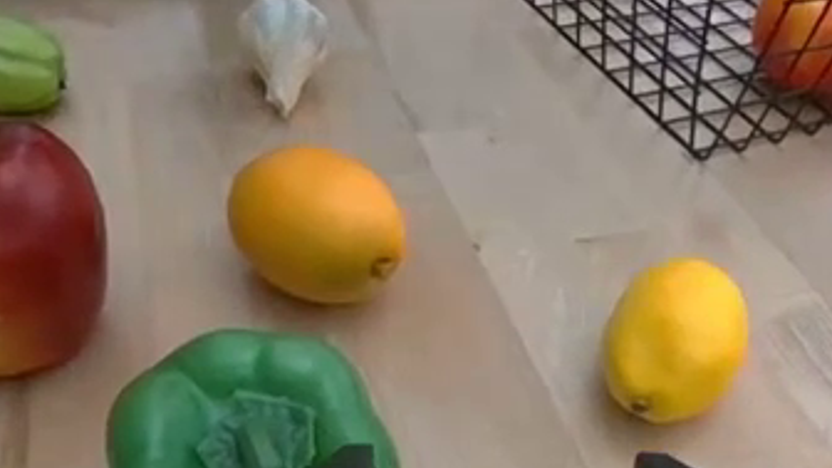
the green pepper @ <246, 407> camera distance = 8.0 in
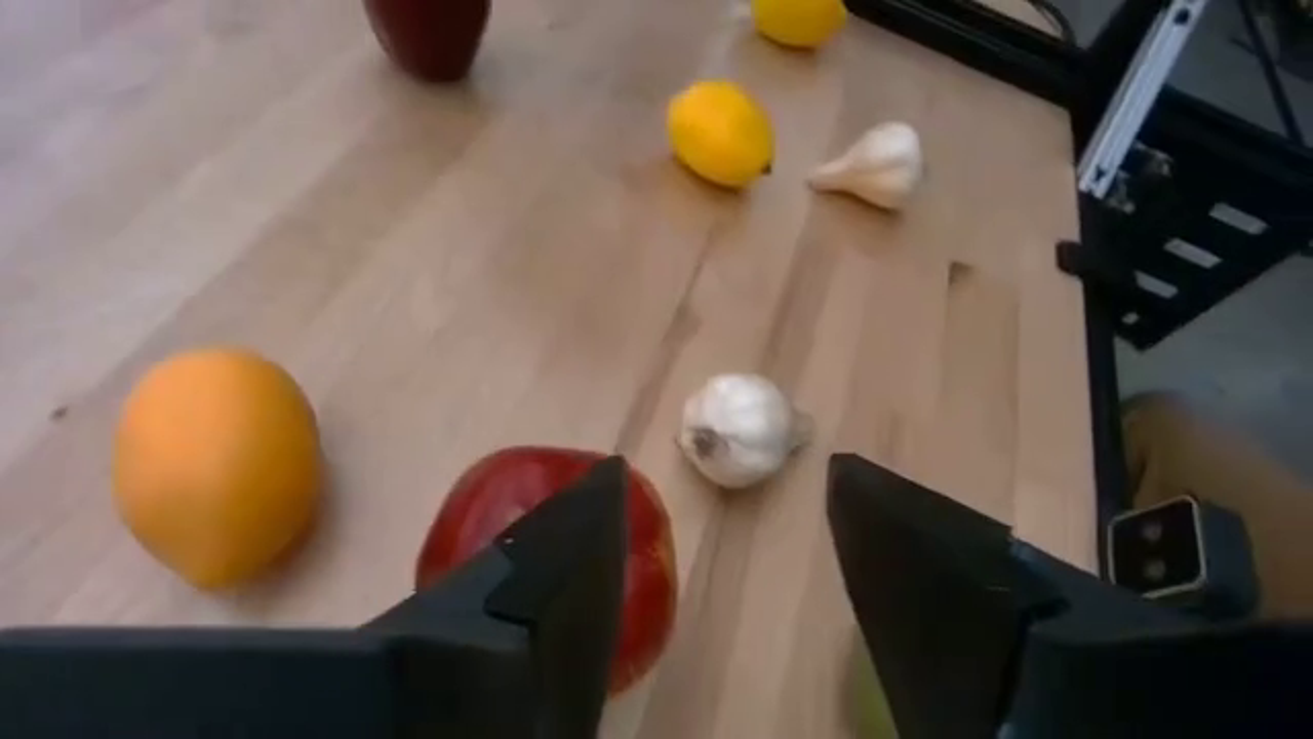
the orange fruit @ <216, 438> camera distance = 7.7 in
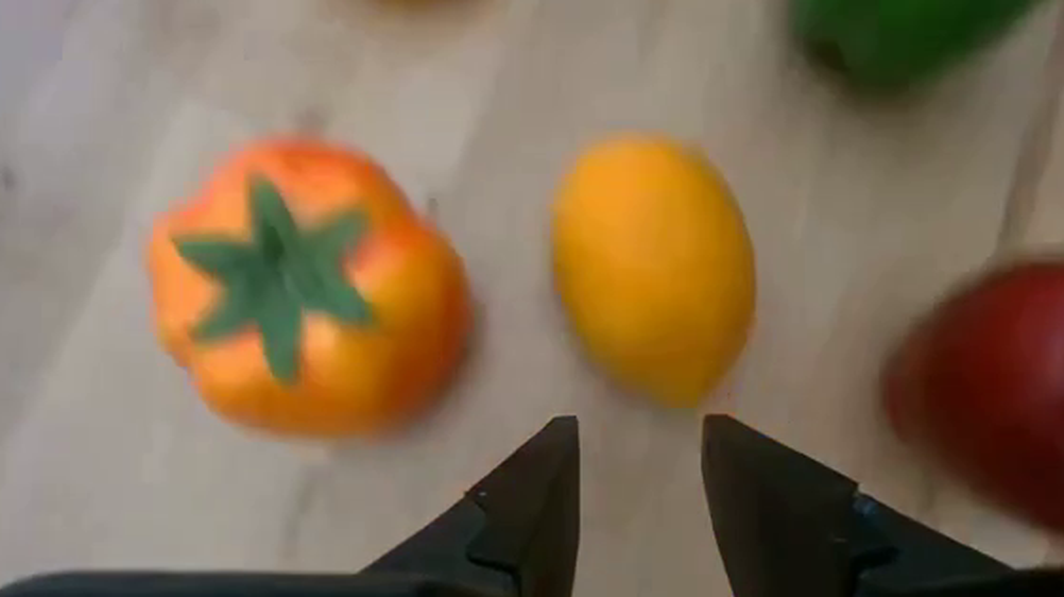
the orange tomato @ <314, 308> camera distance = 5.5 in
